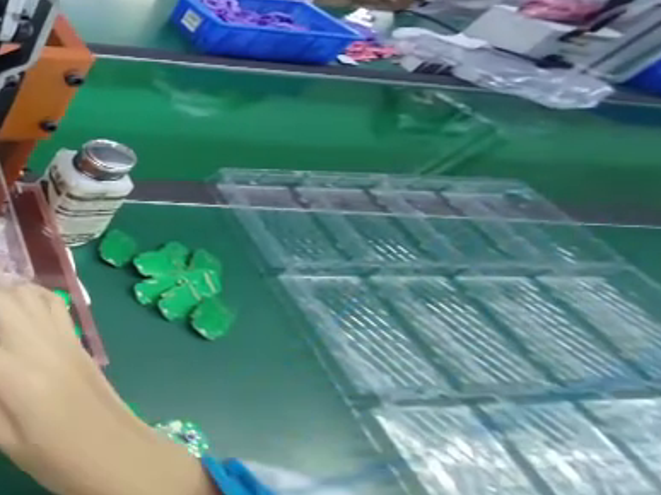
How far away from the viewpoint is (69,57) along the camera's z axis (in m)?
0.221

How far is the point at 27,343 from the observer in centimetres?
25.5

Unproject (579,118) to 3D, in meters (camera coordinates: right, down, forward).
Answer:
(0.411, -0.327, 1.405)

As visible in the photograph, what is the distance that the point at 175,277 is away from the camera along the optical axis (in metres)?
0.492

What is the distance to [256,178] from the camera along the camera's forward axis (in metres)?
0.639

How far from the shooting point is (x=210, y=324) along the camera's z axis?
49.1cm

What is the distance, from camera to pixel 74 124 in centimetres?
164.9

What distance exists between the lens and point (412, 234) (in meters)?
0.725

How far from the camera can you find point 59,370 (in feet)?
0.842

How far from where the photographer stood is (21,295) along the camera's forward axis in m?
0.266
